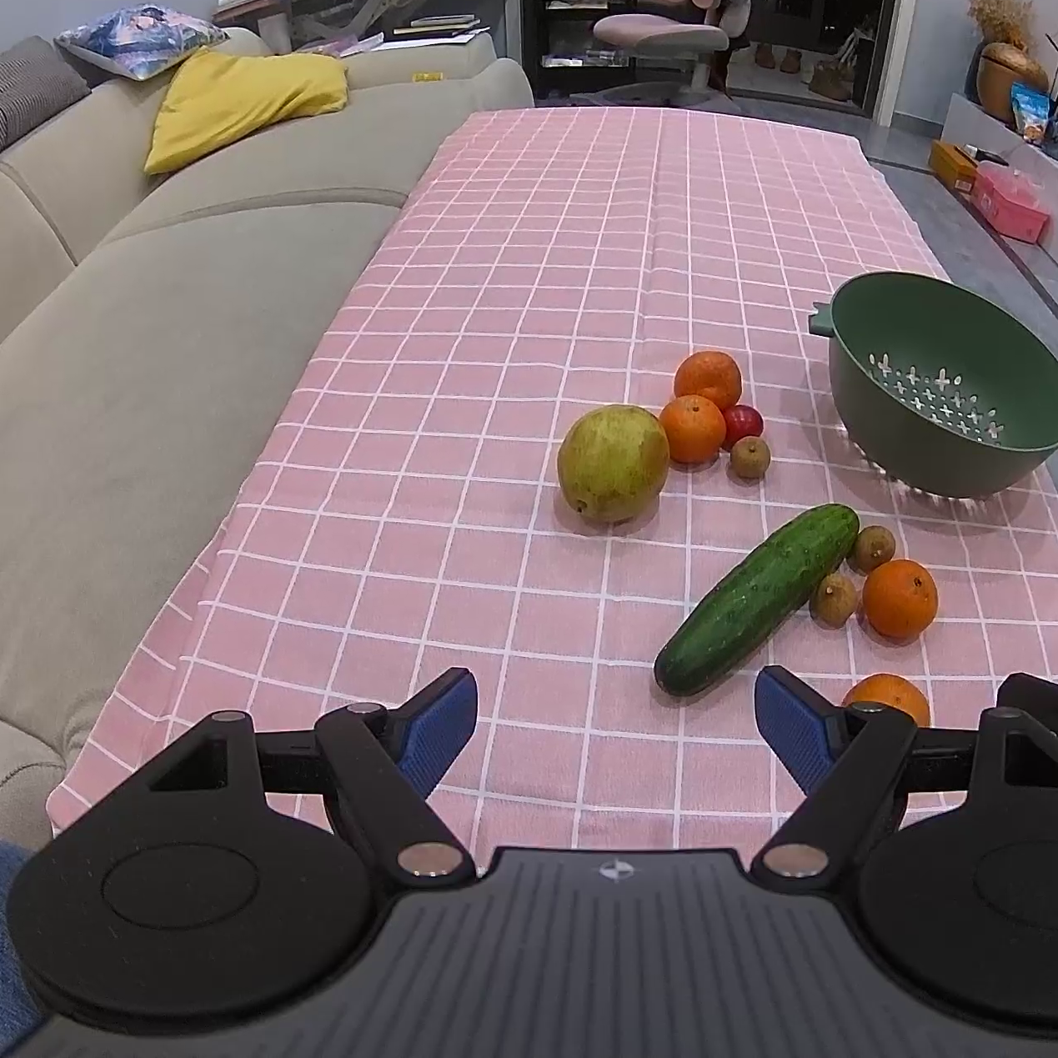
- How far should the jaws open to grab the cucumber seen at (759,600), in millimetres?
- approximately 35 millimetres
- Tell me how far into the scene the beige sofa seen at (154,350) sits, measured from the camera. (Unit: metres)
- approximately 0.488 metres
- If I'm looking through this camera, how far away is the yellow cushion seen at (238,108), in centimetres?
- approximately 86.8 centimetres
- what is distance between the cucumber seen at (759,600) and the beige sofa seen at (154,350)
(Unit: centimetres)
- approximately 61.6 centimetres
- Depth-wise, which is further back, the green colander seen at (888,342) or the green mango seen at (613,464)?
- the green colander
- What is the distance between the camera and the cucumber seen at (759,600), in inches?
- approximately 11.0 inches
